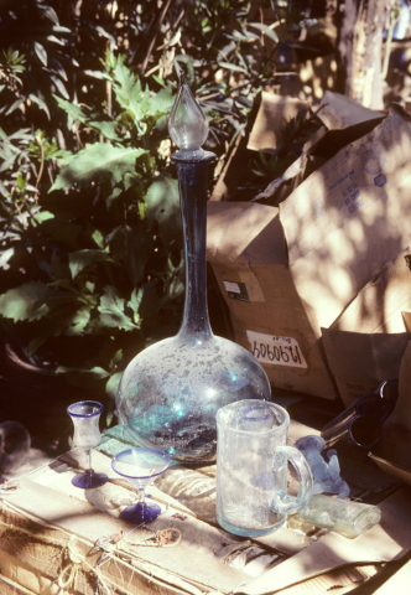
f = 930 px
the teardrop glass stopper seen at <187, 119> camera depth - 1.107 meters
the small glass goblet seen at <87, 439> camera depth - 1.138 meters
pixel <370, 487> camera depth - 1.136 meters
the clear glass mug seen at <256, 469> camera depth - 1.028 meters
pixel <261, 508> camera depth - 1.032 meters
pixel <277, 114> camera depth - 1.695 meters
